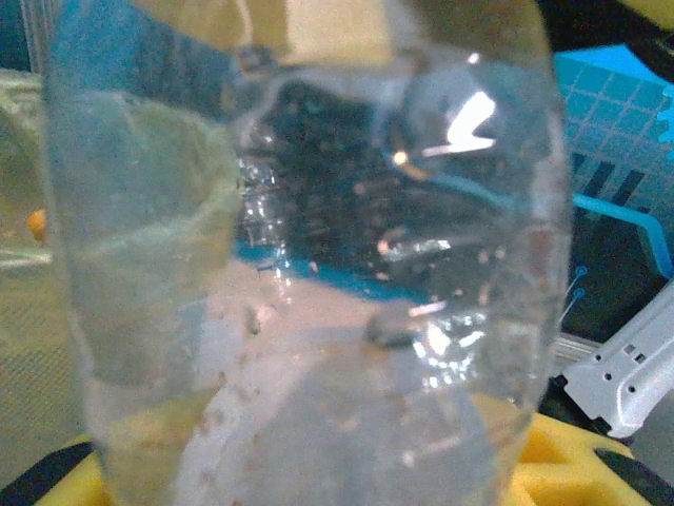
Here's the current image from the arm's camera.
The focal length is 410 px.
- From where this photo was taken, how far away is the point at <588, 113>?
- 0.529 m.
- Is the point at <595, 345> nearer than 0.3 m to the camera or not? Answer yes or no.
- No.
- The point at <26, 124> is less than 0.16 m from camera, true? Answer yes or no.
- No.
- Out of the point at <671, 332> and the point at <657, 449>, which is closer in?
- The point at <671, 332>.
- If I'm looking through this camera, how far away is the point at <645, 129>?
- 0.527 m.
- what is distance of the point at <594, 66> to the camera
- 0.499 m.
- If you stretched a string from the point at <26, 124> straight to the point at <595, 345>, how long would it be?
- 0.847 m.
